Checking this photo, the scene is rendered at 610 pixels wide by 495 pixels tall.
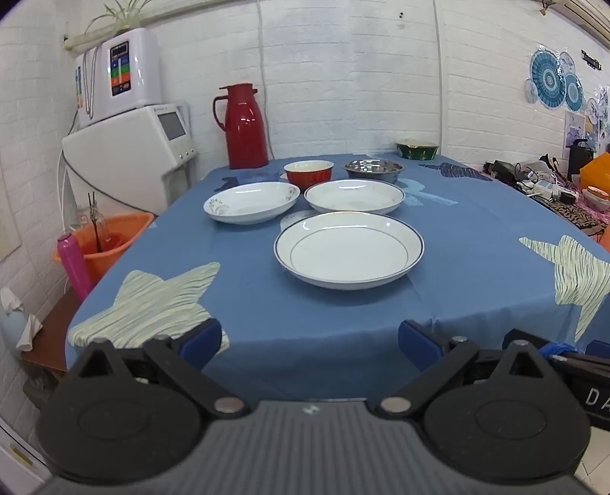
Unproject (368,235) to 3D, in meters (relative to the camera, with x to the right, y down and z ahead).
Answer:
(0.072, -0.023, 0.379)

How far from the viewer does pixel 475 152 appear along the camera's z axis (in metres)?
1.022

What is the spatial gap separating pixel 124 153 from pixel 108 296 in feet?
2.039

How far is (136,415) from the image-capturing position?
0.047 m

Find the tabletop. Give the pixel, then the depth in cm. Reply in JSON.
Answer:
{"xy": [477, 244], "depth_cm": 36.4}

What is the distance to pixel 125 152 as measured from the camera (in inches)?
27.38

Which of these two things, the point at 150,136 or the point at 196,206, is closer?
the point at 196,206

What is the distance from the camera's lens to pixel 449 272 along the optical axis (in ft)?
1.016

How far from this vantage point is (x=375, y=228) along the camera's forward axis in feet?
1.273

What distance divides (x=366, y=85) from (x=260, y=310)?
931mm

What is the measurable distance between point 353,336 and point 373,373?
4.8 centimetres

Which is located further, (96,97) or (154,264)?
(96,97)

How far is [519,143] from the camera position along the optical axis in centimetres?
100.0

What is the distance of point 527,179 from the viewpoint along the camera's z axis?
0.880 meters

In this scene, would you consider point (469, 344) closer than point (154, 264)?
Yes

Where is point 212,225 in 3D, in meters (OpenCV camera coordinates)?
(-0.179, -0.047, 0.476)

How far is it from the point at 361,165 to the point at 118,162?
73.6 cm

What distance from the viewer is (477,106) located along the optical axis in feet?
3.031
